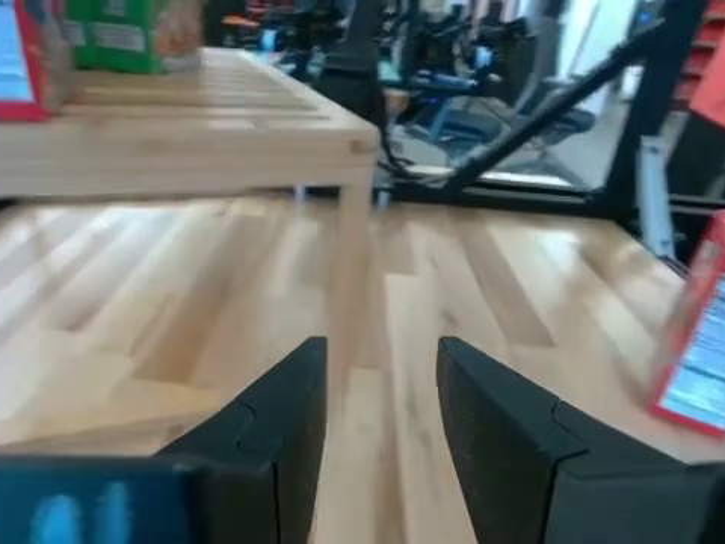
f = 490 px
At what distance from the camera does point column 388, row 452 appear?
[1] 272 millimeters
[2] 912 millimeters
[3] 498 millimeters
1
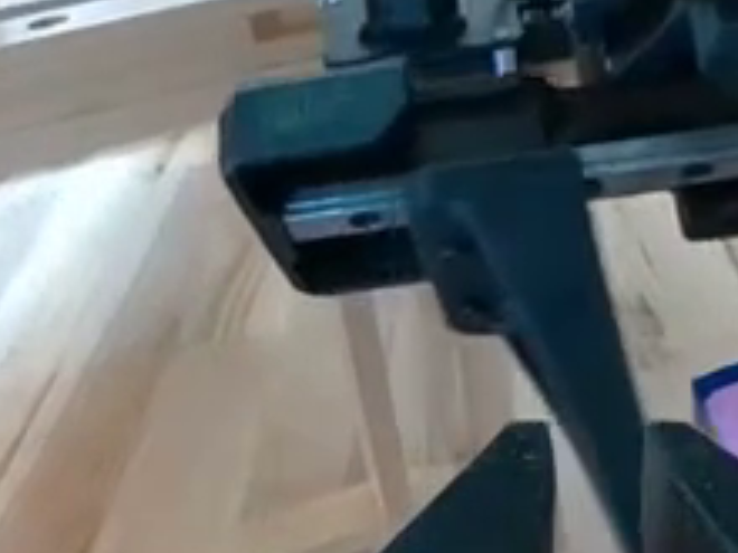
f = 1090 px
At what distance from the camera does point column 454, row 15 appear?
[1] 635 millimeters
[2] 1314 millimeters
1
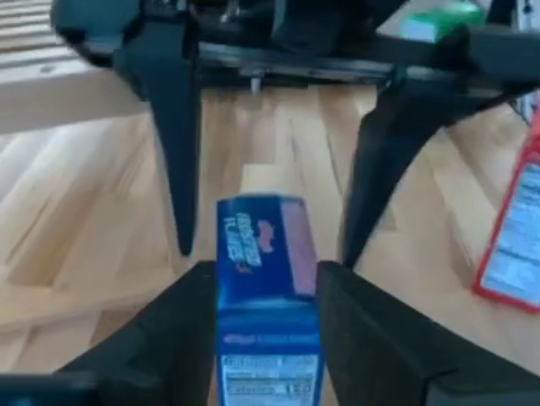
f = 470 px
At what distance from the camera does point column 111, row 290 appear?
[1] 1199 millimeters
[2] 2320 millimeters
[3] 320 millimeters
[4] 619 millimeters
3
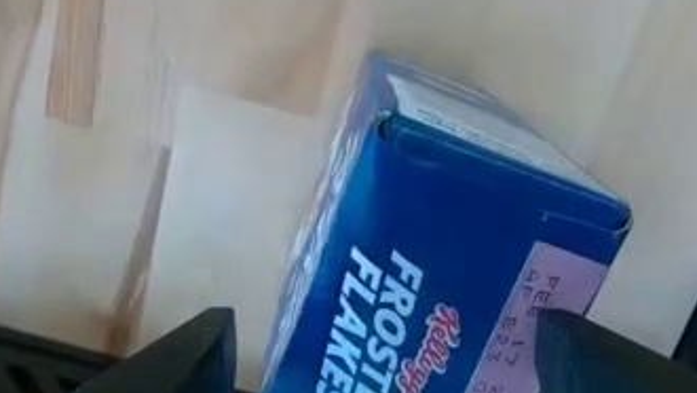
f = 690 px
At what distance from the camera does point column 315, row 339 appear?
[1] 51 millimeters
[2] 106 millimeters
2
